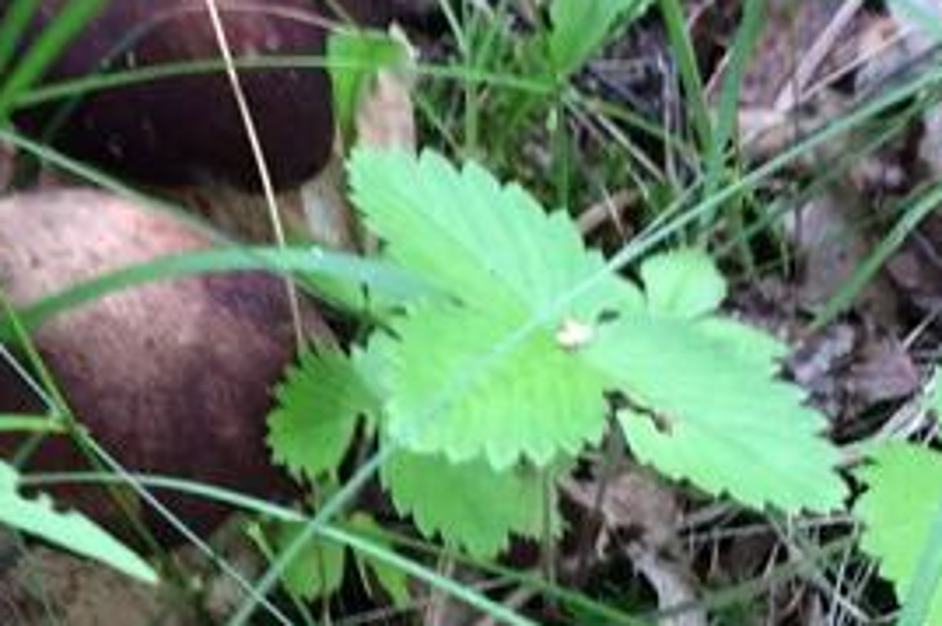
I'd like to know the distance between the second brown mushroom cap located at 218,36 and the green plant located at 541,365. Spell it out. eleven centimetres
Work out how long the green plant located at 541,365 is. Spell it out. seven centimetres
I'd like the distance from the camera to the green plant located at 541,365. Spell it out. forty-one centimetres
